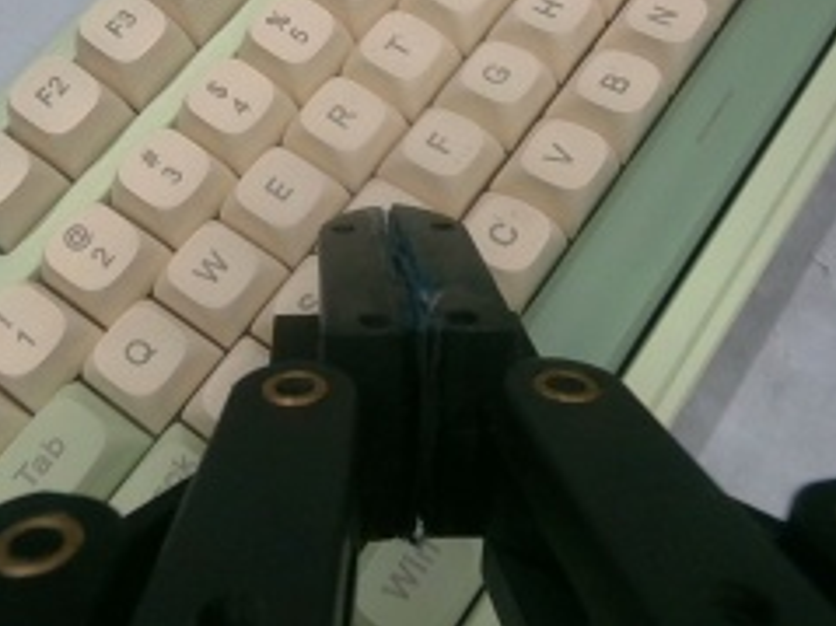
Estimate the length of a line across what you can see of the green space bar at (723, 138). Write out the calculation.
Physical size ≈ 1.7 cm
Edges: (671, 106), (754, 158)
Apparent size = √((754 - 671)² + (158 - 106)²) = 98 px
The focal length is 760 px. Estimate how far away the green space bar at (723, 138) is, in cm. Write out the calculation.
Depth = focal length × physical size / apparent size = 760 × 1.7 / 98 = 13.2 cm
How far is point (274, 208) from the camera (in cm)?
13.5
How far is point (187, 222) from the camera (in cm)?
13.6
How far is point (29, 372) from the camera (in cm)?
12.4
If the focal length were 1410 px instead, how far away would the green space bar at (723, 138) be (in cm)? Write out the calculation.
Depth = focal length × physical size / apparent size = 1410 × 1.7 / 98 = 24.5 cm
